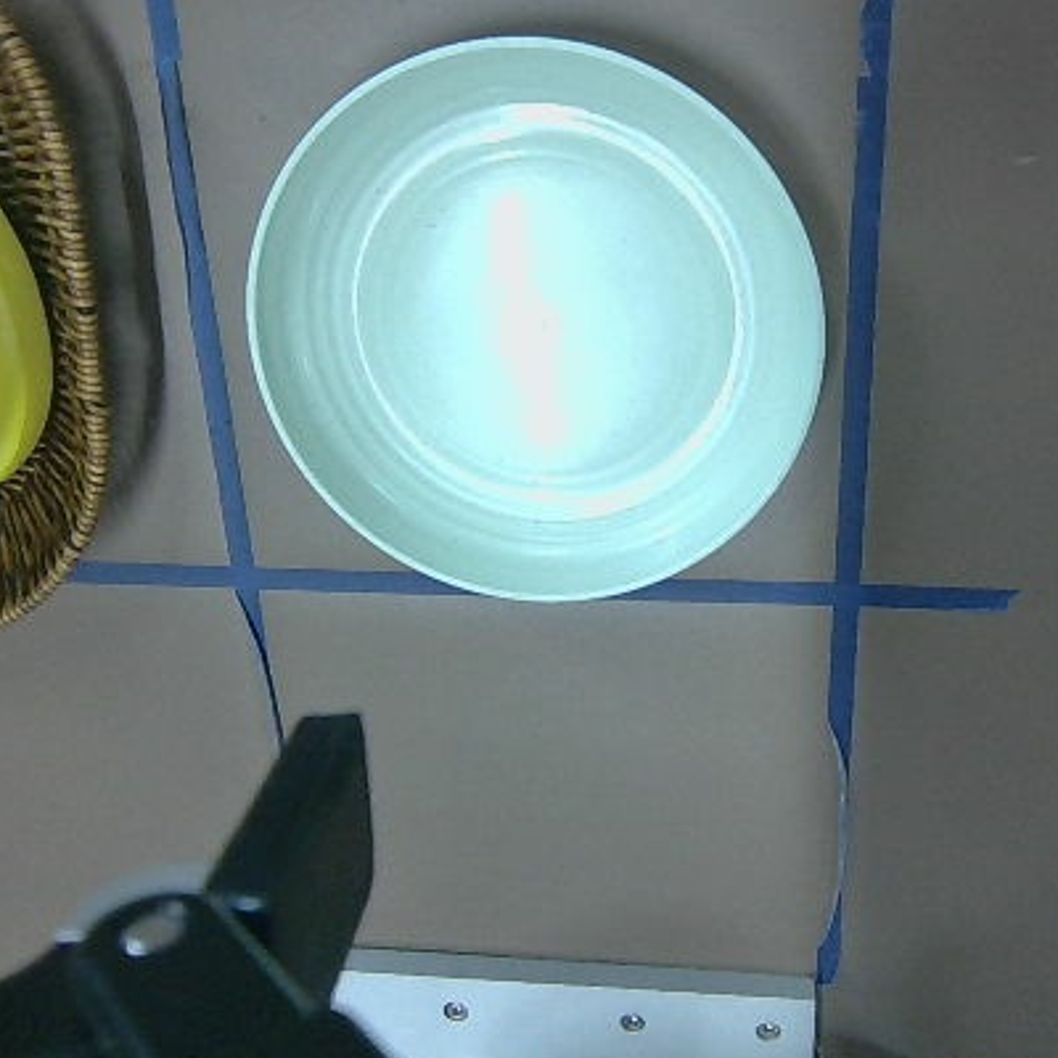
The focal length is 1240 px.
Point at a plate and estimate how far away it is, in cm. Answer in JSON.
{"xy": [535, 289], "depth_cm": 42.9}
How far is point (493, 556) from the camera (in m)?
0.46
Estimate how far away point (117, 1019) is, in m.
0.09
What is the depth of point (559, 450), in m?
0.45
